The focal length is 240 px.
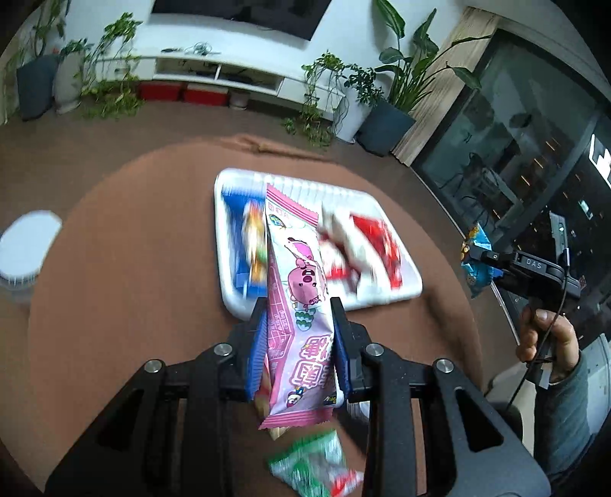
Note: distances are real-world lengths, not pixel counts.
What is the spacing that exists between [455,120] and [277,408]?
3473mm

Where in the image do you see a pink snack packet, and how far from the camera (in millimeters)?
[296,305], 105 millimeters

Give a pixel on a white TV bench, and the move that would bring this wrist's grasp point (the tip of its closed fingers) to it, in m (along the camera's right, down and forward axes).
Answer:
(229, 72), offset (-0.554, -1.434, 1.360)

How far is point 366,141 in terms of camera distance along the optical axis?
2.240 metres

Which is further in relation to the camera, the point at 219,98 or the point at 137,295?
the point at 219,98

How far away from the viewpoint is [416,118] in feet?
7.220

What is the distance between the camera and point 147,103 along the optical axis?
1.325m

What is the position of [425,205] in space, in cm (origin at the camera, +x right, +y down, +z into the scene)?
(128.2, -39.4, 211.7)

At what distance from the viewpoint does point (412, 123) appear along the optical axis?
204.5cm

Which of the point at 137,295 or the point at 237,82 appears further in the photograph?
the point at 237,82

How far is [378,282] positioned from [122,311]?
0.287m

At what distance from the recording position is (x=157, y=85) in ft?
4.185

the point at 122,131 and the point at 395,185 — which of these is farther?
the point at 395,185

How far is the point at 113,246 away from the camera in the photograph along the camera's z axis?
22.3 centimetres

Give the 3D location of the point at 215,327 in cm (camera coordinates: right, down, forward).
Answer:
(-8.5, 8.4, 22.4)

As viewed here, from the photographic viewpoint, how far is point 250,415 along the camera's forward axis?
17.8cm

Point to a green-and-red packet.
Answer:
(312, 464)

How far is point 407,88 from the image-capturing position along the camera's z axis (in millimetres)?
1779

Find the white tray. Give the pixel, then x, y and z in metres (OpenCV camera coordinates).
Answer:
(408, 285), at (0.168, 0.060, 0.329)

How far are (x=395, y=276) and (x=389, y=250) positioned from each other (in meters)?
0.039

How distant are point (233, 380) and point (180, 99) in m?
2.089

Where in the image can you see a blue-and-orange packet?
(248, 237)
